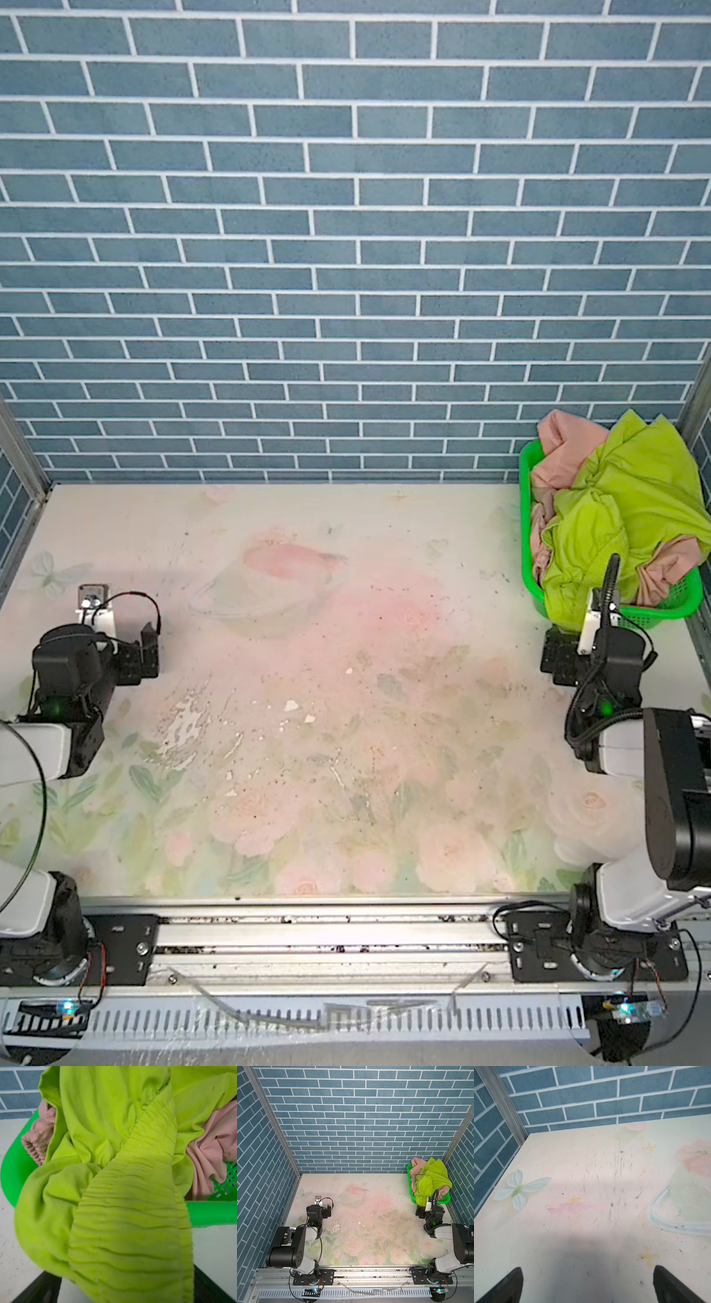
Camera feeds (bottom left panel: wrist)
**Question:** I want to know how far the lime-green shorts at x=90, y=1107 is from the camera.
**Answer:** 0.116 meters

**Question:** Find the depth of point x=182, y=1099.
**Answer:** 0.177 meters

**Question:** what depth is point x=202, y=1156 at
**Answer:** 0.165 meters

